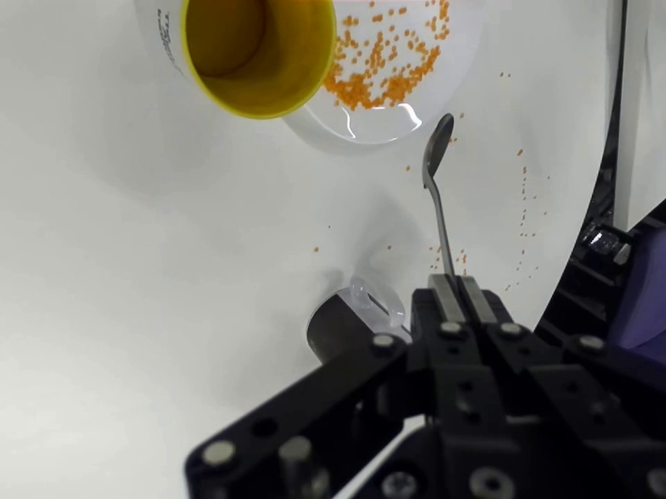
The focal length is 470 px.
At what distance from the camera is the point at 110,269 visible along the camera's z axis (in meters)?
0.355

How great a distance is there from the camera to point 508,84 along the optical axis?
47.3 cm

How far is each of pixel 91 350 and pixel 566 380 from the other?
371 millimetres

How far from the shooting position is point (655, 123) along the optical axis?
60.8 cm

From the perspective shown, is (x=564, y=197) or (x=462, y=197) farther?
(x=564, y=197)

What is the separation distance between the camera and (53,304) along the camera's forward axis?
346 millimetres

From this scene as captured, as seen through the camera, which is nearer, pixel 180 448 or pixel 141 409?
pixel 141 409

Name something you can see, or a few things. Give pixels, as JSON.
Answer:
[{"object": "spoon", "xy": [438, 150]}]

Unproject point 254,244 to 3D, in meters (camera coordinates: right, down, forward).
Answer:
(-0.066, -0.004, 0.409)

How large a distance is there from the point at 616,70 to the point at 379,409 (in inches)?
24.01

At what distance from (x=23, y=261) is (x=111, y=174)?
3.14 inches

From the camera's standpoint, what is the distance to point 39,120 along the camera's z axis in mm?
288

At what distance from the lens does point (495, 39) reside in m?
0.435

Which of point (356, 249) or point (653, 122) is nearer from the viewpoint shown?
point (356, 249)

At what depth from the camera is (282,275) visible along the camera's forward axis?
1.445ft

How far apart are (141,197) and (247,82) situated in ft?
0.374

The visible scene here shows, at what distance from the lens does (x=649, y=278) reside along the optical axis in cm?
137.9

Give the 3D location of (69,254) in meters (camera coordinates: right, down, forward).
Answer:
(-0.179, 0.003, 0.334)
